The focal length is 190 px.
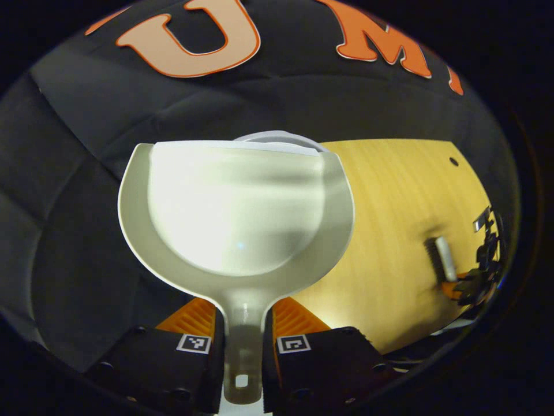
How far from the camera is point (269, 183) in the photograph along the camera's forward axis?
165 millimetres

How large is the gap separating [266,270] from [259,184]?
8.5 centimetres

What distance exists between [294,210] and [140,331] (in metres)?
0.154

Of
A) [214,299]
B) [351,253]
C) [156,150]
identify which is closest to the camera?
[214,299]

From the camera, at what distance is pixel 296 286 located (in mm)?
121

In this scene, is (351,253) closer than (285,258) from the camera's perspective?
No

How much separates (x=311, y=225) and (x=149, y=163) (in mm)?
165

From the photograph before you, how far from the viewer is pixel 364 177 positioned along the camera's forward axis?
14.84 inches

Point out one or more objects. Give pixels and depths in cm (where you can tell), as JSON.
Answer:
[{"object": "white dustpan", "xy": [240, 208], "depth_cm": 15.5}, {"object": "small broom", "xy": [438, 256]}, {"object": "table", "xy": [390, 231], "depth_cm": 30.2}, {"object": "white garbage bin", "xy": [277, 136]}, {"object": "black cloth wall", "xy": [62, 190]}]

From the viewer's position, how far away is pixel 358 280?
26.8cm

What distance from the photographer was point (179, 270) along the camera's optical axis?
117 mm

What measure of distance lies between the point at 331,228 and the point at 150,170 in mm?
174

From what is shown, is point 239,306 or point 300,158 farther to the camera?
point 300,158

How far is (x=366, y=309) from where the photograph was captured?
0.238m

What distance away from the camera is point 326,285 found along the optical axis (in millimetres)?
270

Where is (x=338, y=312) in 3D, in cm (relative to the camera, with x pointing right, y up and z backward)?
(11.0, -18.7, -24.3)

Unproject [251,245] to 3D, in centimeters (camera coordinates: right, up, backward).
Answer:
(-2.1, -3.5, -15.1)

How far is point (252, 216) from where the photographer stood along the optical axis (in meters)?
0.156
